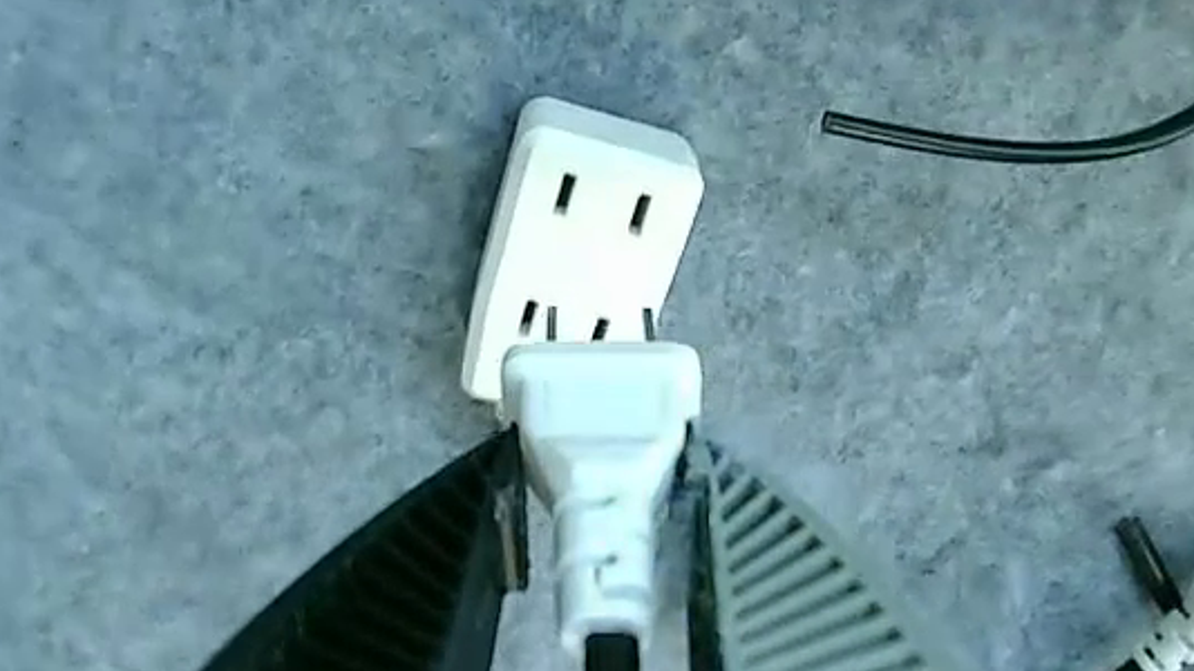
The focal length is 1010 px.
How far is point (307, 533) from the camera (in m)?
0.20
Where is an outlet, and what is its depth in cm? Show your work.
Pixel: (593, 204)
Endpoints: (485, 240), (666, 292)
Size in pixels = sqrt((666 - 485)^2 + (292 - 240)^2) = 188 px
Physical size: about 3.1 cm
Distance from the camera = focal length * physical size / size in pixels = 1010 * 3.1 / 188 = 16.7 cm
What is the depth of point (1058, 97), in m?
0.18
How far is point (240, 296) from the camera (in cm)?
17.7
